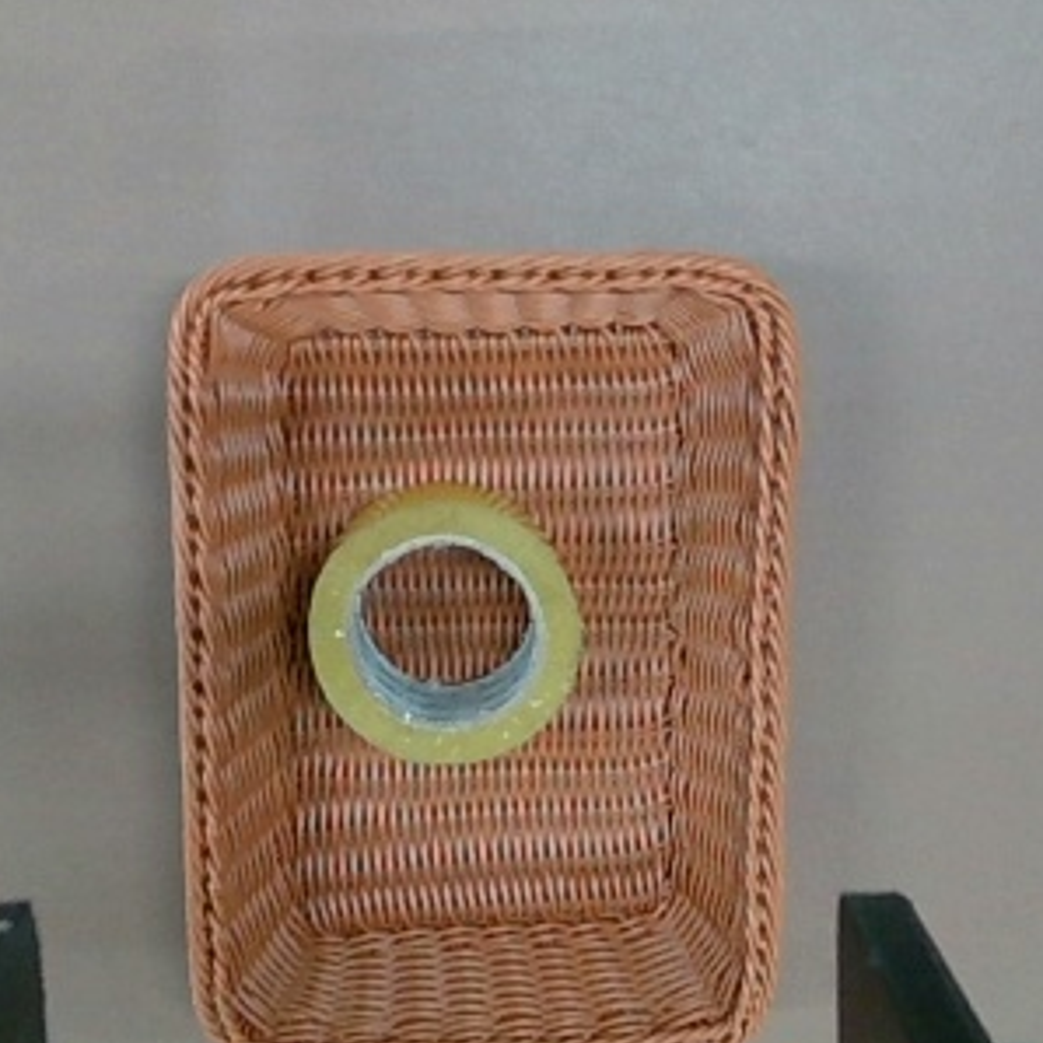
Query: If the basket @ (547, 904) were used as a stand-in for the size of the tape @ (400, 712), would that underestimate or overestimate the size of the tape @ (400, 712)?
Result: Overestimate.
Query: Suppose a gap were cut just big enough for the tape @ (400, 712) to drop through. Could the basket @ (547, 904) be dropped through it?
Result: No.
